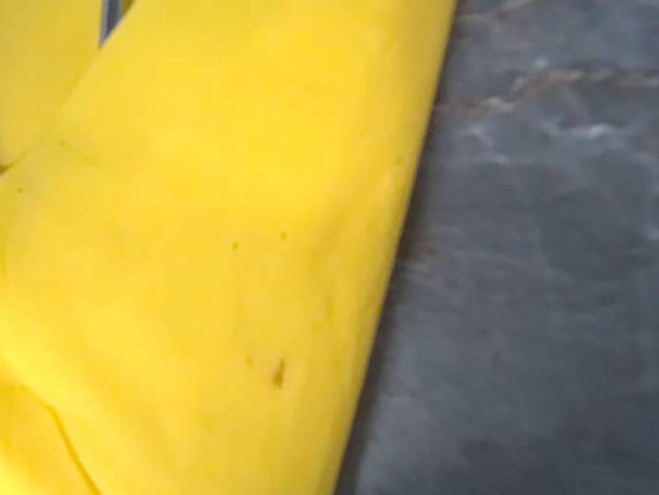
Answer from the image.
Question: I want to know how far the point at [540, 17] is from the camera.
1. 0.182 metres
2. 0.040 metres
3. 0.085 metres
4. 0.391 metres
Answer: 3.

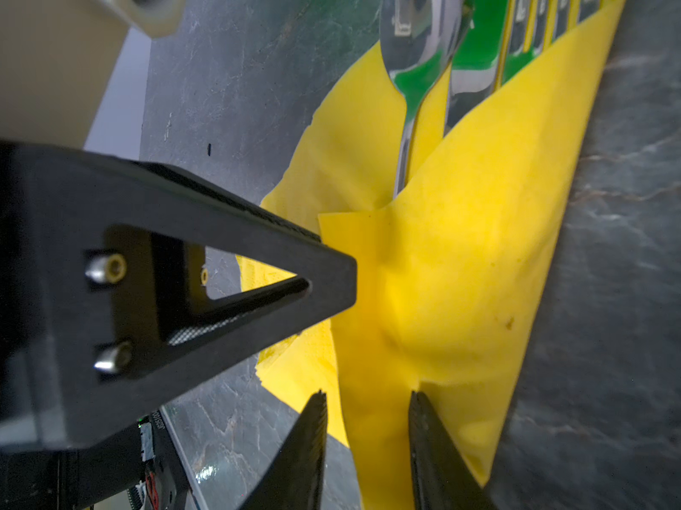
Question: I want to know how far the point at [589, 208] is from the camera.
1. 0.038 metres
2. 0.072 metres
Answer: 2.

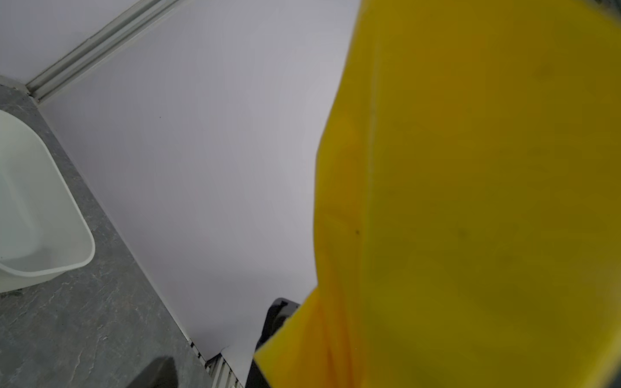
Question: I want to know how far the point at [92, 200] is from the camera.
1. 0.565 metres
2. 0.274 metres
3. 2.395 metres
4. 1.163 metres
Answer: 1.

